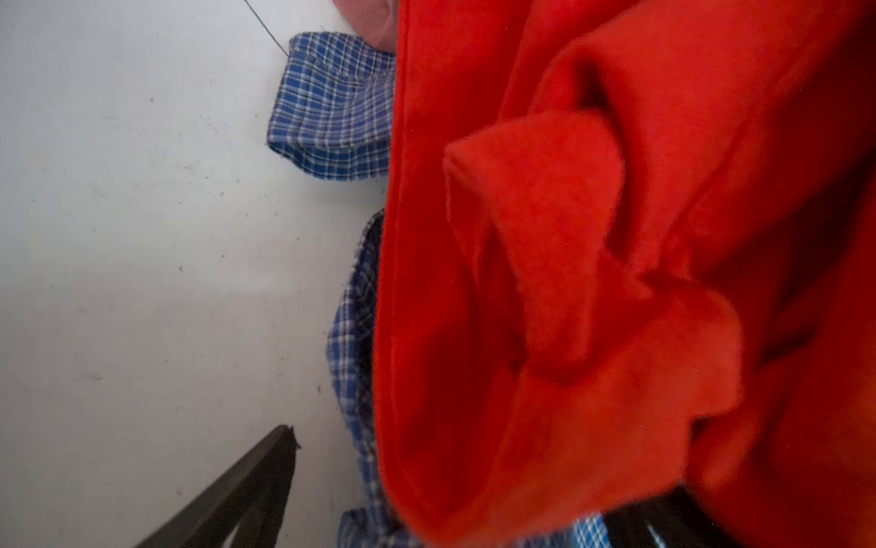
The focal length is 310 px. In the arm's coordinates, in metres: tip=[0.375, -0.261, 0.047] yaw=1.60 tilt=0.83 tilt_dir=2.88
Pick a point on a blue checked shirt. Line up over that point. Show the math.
Blue checked shirt: at (378, 518)
Spot straight below the gripper: (410, 429)
Gap right in the image ~ -0.019 m
Gap up in the image ~ -0.010 m
Image right, in the arm's axes = (cos(yaw), sin(yaw)) = (cos(1.60), sin(1.60)) = (-0.029, 1.000)
Image up, in the arm's axes = (-sin(yaw), cos(yaw)) = (-1.000, -0.029)
Move = gap right * image right + gap up * image up = -0.019 * (-0.029, 1.000) + (-0.010) * (-1.000, -0.029) = (0.011, -0.019) m
Goal = tip + move = (0.375, -0.261) + (0.011, -0.019) = (0.386, -0.280) m
Length of the move = sqrt(0.011**2 + (-0.019)**2) = 0.022 m
Lined up to begin with (within 0.02 m)? 0.022 >= 0.02, so no
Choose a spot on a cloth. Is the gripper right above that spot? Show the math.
Cloth: at (330, 126)
Spot straight below the gripper: (410, 429)
Gap right in the image ~ -0.041 m
Gap up in the image ~ 0.098 m
Image right, in the arm's axes = (cos(yaw), sin(yaw)) = (cos(1.60), sin(1.60)) = (-0.029, 1.000)
Image up, in the arm's axes = (-sin(yaw), cos(yaw)) = (-1.000, -0.029)
Move = gap right * image right + gap up * image up = -0.041 * (-0.029, 1.000) + 0.098 * (-1.000, -0.029) = (-0.097, -0.044) m
Goal = tip + move = (0.375, -0.261) + (-0.097, -0.044) = (0.278, -0.305) m
Length of the move = sqrt((-0.097)**2 + (-0.044)**2) = 0.107 m
Lined up (within 0.02 m)? 0.107 >= 0.02, so no
